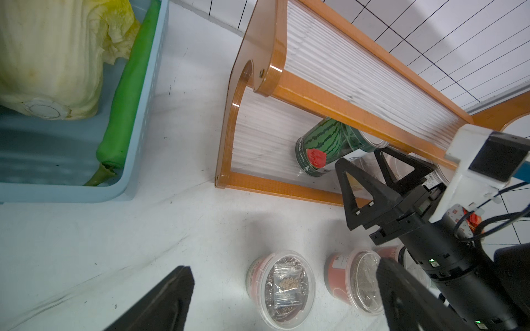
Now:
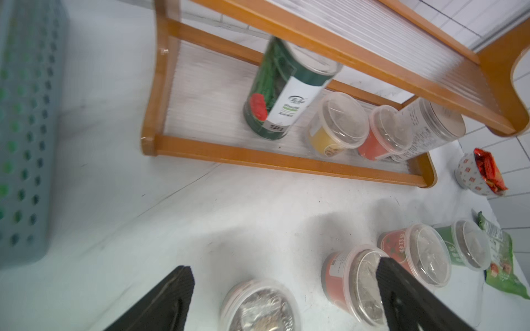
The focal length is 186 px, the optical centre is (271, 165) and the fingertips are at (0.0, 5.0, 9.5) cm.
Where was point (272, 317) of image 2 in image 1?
[294, 280]
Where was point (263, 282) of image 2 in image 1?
[290, 252]
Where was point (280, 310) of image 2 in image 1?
[300, 276]
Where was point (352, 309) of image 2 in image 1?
[351, 295]
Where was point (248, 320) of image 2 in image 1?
[277, 276]
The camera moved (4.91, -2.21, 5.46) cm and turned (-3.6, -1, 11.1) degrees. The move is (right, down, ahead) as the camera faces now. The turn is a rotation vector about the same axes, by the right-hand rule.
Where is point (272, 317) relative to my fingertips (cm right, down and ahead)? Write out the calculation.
Same point in image 1: (294, 280)
Lens distortion: small
Corrected for the turn = (294, 280) rotated by (3.6, 1, -11.1) degrees = (316, 258)
Disparity in y = 258 - 317 = -59 px
Pixels from centre = 258 - 165 = 93 px
Depth = (focal length · move down - pixels from centre · move ahead) / disparity = (186 · (-2.21) - 93 · 5.46) / (-59) = (-411.06 - 507.78) / (-59) = -918.84 / (-59) = 15.6 cm
Right of the camera ≈ 0.1 cm
Down from the camera ≈ 12.0 cm
Offset = (right, down, depth) - fingertips = (0.1, 12.0, 15.6) - (0.0, 5.0, 9.5) = (0.1, 7.0, 6.1) cm
Between the fingers? no
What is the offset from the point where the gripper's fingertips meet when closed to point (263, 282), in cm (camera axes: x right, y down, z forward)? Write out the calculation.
Same point in image 1: (290, 252)
Lens distortion: small
Corrected for the turn = (290, 252) rotated by (3.6, 1, -11.1) degrees = (308, 233)
Disparity in y = 233 - 282 = -49 px
Pixels from centre = 233 - 165 = 68 px
Depth = (focal length · move down - pixels from centre · move ahead) / disparity = (186 · (-2.21) - 68 · 5.46) / (-49) = (-411.06 - 371.28) / (-49) = -782.34 / (-49) = 16.0 cm
Right of the camera ≈ -0.7 cm
Down from the camera ≈ 9.4 cm
Offset = (right, down, depth) - fingertips = (-0.7, 9.4, 16.0) - (0.0, 5.0, 9.5) = (-0.7, 4.4, 6.5) cm
Between the fingers? no
